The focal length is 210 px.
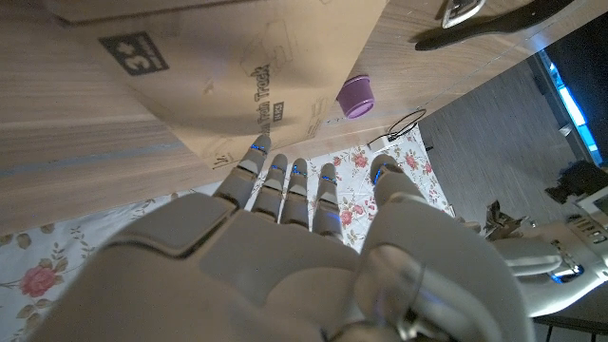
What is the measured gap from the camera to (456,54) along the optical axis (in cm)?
40.3

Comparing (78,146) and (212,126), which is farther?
(78,146)

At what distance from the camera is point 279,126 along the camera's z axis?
221 millimetres

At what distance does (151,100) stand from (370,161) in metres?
0.879

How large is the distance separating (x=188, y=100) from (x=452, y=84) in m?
0.681

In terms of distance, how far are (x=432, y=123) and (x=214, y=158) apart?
2.189 m

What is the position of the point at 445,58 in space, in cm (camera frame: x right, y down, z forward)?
(25.9, -21.0, 39.9)

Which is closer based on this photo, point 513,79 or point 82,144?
point 82,144

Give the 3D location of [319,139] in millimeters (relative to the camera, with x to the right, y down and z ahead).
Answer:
(33, -101, 582)

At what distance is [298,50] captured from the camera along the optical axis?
12.9 centimetres

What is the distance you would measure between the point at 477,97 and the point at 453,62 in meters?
1.765

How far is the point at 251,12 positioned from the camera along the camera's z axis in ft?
0.310

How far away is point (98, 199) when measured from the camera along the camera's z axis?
389 mm

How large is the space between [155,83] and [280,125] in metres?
0.121

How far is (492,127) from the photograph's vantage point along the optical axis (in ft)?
5.653

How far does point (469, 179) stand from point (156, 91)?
7.582ft

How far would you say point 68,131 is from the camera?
8.28 inches

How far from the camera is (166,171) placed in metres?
0.389

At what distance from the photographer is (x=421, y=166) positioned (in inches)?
42.58

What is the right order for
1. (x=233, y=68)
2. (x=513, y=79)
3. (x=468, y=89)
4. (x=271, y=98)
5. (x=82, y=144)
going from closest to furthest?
(x=233, y=68) → (x=271, y=98) → (x=82, y=144) → (x=468, y=89) → (x=513, y=79)

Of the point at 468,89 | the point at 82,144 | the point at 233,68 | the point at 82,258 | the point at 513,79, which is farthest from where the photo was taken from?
the point at 513,79

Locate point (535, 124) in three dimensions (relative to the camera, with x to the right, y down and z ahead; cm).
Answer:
(170.2, -37.2, 158.1)

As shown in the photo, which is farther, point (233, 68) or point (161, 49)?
point (233, 68)
